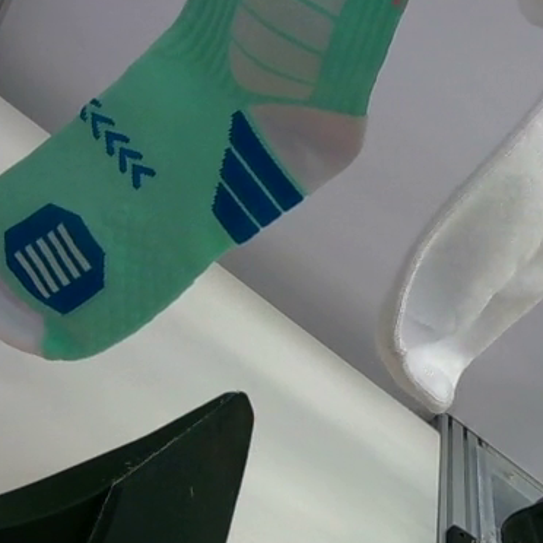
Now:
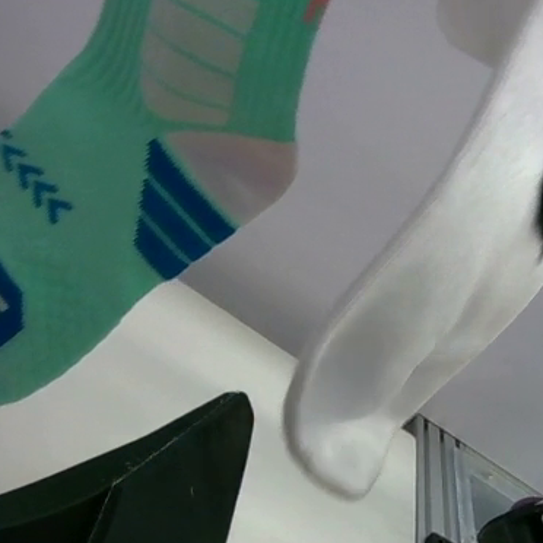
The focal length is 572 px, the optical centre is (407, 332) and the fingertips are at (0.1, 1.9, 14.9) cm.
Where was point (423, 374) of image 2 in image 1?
[498, 305]
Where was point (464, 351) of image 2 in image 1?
[536, 288]
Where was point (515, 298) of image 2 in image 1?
out of view
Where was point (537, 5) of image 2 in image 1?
out of view
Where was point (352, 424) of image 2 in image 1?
[428, 348]
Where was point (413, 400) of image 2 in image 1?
[483, 337]
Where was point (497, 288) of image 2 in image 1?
out of view
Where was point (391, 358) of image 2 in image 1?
[477, 277]
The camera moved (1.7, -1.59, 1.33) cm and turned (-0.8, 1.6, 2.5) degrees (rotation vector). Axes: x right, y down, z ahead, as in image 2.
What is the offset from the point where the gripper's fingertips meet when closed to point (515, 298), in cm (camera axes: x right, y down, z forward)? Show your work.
In image 1: out of view, so can't triangulate
Depth by eye ~ 15.7 cm
Right of the camera = (x - centre x) * depth / focal length = (515 - 407) * 15.7 / 572 = 3.0 cm
Down from the camera = (y - centre y) * depth / focal length = (298 - 332) * 15.7 / 572 = -0.9 cm
From the fingertips = (right, down, depth) - fingertips = (3.0, -0.9, 15.7) - (0.1, 1.9, 14.9) = (2.9, -2.8, 0.8) cm
Between the fingers? no
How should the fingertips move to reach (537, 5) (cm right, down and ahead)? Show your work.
In image 1: out of view, so can't triangulate
Depth by eye ~ 13.2 cm
Right of the camera = (x - centre x) * depth / focal length = (537 - 407) * 13.2 / 572 = 3.0 cm
Down from the camera = (y - centre y) * depth / focal length = (5 - 332) * 13.2 / 572 = -7.5 cm
From the fingertips = (right, down, depth) - fingertips = (3.0, -7.5, 13.2) - (0.1, 1.9, 14.9) = (2.9, -9.4, -1.7) cm
Between the fingers? no
